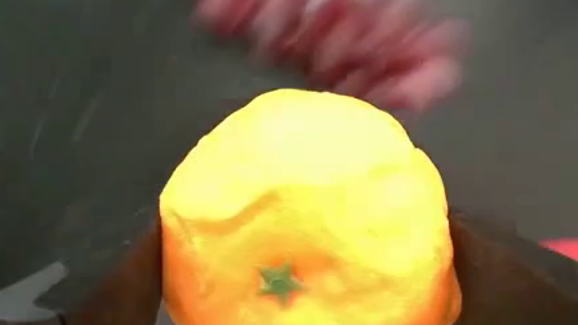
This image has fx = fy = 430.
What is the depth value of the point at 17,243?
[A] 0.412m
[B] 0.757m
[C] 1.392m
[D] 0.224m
[D]
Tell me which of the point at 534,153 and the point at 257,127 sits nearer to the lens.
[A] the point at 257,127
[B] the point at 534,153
[A]
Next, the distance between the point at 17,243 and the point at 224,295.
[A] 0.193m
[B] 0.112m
[A]
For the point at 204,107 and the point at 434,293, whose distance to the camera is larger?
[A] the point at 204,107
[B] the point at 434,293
[A]
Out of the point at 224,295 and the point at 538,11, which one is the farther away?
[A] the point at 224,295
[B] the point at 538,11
[B]
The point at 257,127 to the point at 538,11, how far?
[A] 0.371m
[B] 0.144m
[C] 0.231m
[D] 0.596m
[C]
